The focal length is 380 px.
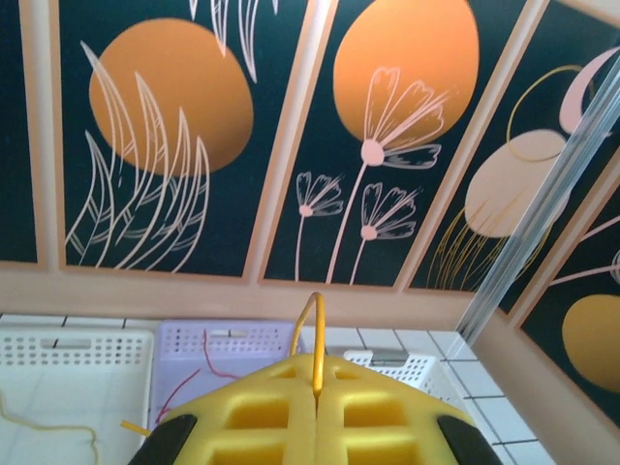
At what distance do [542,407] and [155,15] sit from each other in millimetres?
1015

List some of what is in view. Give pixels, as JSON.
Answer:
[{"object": "yellow cable", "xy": [317, 349]}]

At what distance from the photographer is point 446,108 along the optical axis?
67.9 cm

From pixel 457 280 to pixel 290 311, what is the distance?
41.6cm

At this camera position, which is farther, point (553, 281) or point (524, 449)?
point (553, 281)

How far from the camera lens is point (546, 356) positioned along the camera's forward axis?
2.697ft

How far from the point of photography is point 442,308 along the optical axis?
0.968 metres

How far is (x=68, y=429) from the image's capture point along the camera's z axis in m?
0.532

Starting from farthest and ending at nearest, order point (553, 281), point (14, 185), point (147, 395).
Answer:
point (553, 281) > point (14, 185) > point (147, 395)

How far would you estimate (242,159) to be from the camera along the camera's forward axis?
0.634m

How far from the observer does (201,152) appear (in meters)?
0.612

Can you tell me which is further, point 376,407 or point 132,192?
point 132,192

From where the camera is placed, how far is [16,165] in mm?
553

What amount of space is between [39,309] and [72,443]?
0.904 feet

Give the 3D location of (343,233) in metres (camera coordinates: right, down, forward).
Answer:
(0.071, -0.002, 0.768)

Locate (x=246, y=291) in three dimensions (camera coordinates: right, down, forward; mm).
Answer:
(-125, 115, 781)

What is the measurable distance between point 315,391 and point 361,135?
632 mm

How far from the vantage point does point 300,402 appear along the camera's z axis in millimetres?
70
